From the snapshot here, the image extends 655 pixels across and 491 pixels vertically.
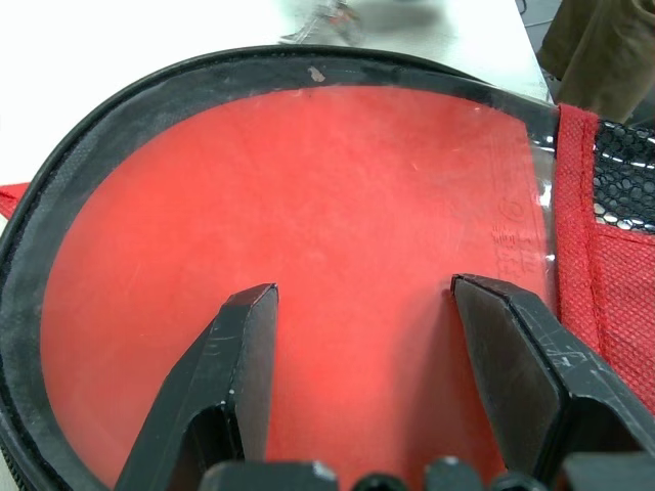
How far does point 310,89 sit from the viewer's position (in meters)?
0.148

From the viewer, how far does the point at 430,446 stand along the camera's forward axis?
92mm

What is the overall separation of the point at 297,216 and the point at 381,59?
3.01 inches

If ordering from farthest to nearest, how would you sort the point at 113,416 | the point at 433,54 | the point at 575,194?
the point at 433,54
the point at 575,194
the point at 113,416

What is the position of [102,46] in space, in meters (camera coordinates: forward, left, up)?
(0.172, 0.097, 0.088)

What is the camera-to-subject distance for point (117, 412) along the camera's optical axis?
0.298ft

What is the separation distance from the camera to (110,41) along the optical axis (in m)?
0.174

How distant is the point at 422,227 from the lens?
0.124 meters

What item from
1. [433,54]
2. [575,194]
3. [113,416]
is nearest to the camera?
[113,416]

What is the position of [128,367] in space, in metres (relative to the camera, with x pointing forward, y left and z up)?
(0.097, 0.049, -0.030)

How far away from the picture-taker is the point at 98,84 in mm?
157

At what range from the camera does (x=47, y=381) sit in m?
0.092

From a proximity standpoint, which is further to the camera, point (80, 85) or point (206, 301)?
point (80, 85)

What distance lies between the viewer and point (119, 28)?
0.589 feet

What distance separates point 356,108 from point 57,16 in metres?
0.152

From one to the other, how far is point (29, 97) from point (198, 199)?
0.091m

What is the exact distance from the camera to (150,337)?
10.2 centimetres

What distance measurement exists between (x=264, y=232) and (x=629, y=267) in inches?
4.14

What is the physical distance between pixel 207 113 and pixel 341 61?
5.5 cm

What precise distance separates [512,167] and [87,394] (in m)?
0.141

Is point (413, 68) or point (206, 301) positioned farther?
point (413, 68)

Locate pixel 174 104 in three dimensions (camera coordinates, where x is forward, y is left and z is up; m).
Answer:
(0.140, 0.054, 0.050)
